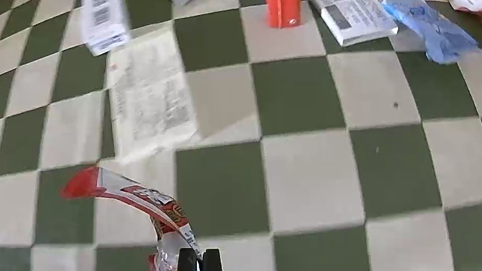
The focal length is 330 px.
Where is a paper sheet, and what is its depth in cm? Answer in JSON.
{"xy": [150, 94], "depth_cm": 29.1}
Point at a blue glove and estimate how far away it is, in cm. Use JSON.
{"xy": [432, 26], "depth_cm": 23.8}
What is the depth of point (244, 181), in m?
0.25
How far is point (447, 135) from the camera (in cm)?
22.2
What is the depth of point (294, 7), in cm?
27.0
